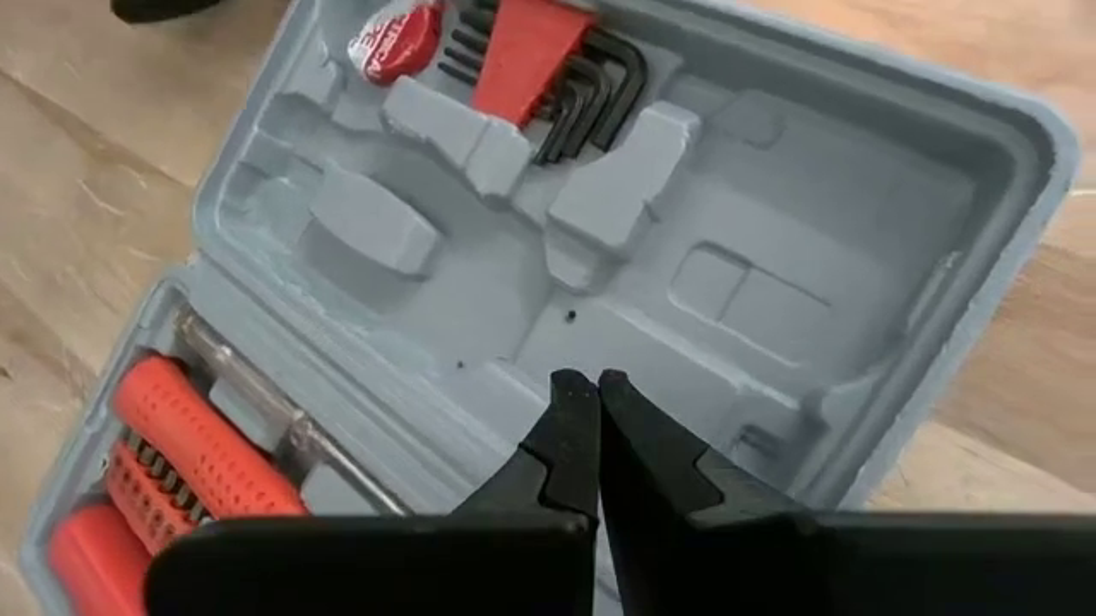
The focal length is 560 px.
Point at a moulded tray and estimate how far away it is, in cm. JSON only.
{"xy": [771, 257], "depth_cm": 13.0}
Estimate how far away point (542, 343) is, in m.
0.143
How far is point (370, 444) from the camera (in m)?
0.146
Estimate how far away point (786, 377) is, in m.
0.125
